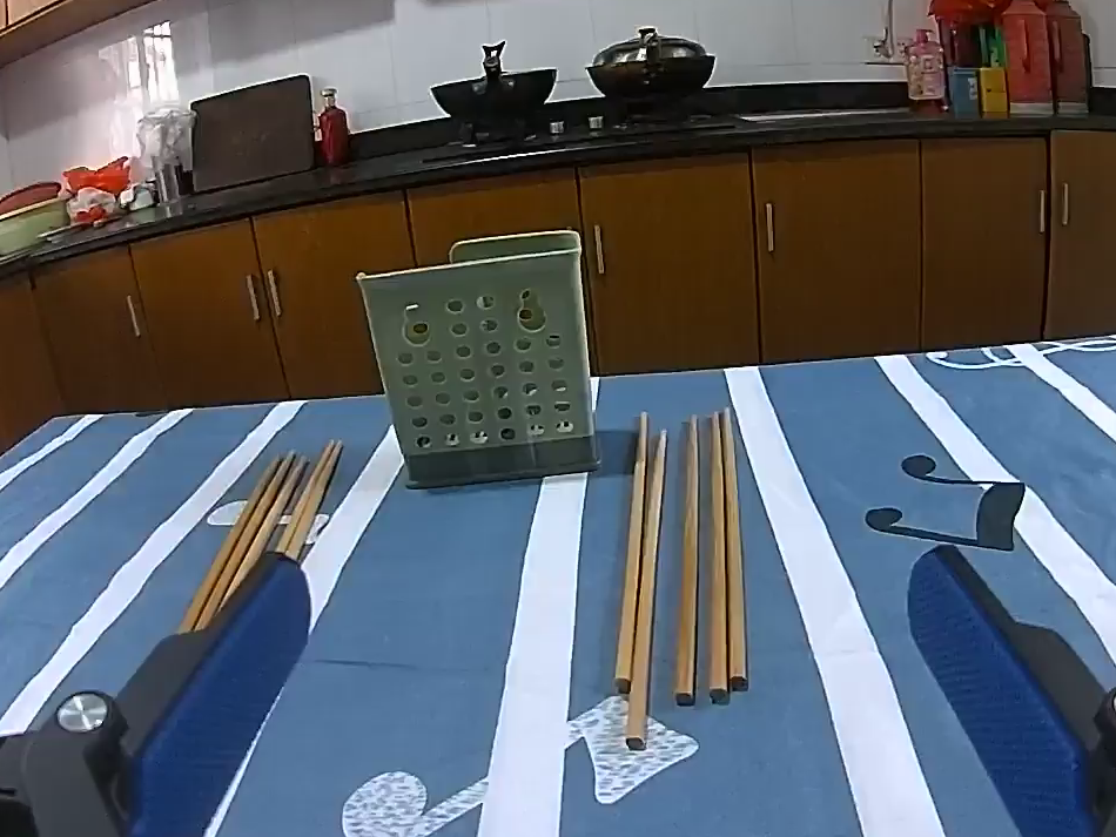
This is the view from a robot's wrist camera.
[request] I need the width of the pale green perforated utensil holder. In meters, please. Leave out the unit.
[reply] 0.129
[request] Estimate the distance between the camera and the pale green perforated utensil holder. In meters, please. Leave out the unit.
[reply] 0.429
